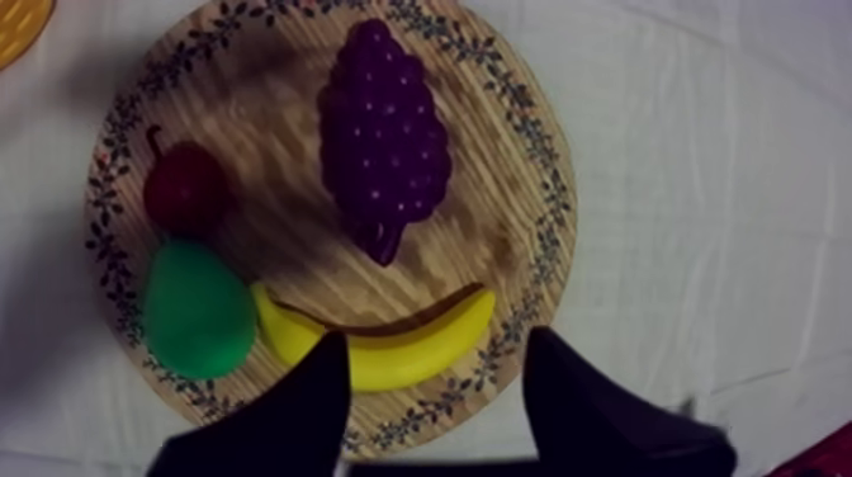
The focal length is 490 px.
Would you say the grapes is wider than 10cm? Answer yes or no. no
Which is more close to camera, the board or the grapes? the grapes
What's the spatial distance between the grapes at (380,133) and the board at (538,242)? 14.1cm
